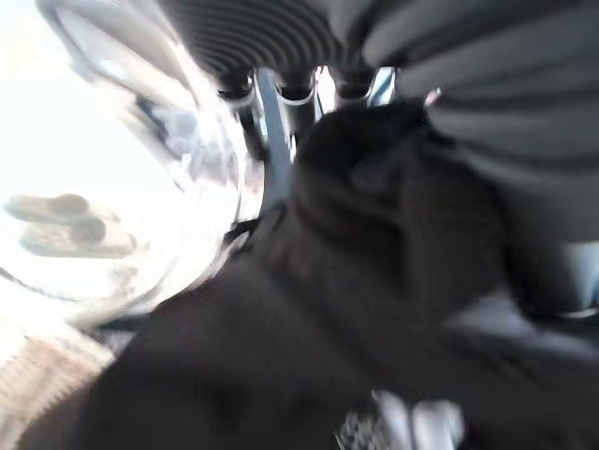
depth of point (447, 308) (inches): 3.2
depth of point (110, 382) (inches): 3.3
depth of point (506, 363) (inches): 3.5
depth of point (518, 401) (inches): 3.3
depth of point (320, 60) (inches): 2.9
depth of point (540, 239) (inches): 2.8
